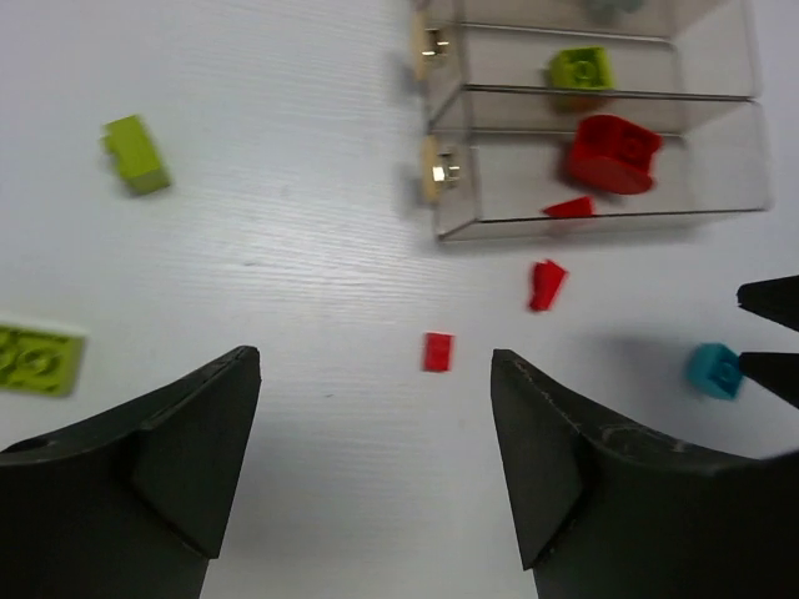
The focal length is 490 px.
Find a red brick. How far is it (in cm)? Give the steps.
Pixel: (612, 152)
Endpoints: (573, 141), (652, 169)
Span in the image = sqrt((652 - 573)^2 + (169 - 141)^2) = 84 px
Real span ≈ 5.6 cm
Depth = focal length * real span / span in the image = 490 * 5.6 / 84 = 32.7 cm
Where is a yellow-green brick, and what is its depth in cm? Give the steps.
Pixel: (581, 65)
Endpoints: (547, 68), (609, 68)
Span in the image = 609 - 547 = 62 px
Real span ≈ 4.4 cm
Depth = focal length * real span / span in the image = 490 * 4.4 / 62 = 34.8 cm
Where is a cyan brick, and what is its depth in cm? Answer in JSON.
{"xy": [714, 370], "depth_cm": 35.9}
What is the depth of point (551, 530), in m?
0.092
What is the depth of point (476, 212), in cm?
27.2
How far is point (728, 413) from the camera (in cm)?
38.4
